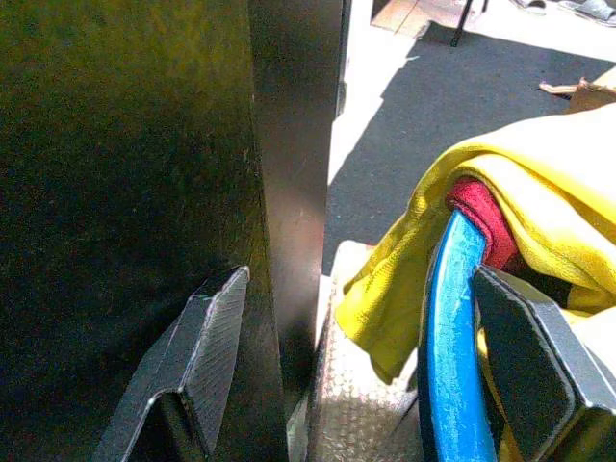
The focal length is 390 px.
1. Of the red garment seen at x=481, y=207 and pixel x=384, y=346, which has the smaller depth?
Options: the red garment seen at x=481, y=207 | pixel x=384, y=346
the red garment seen at x=481, y=207
2. How far away from the viewer does pixel x=573, y=374 sit?
Options: 6.7 centimetres | 12.6 centimetres | 23.8 centimetres | 3.6 centimetres
6.7 centimetres
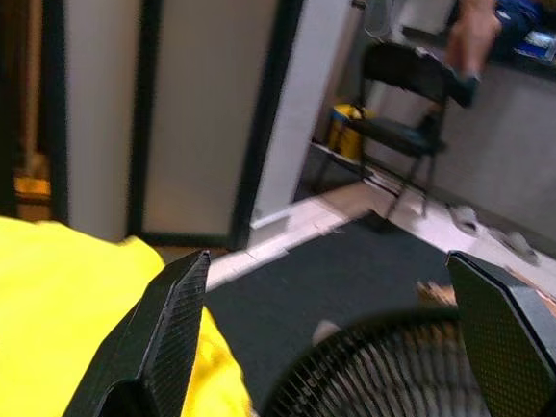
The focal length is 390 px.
3. Of pixel x=467, y=234 and pixel x=413, y=353, which has the smaller depth?
Options: pixel x=413, y=353 | pixel x=467, y=234
pixel x=413, y=353
4. How far away from the viewer does pixel x=167, y=79 sit?
Options: 155.9 centimetres | 94.5 centimetres | 257.3 centimetres
94.5 centimetres
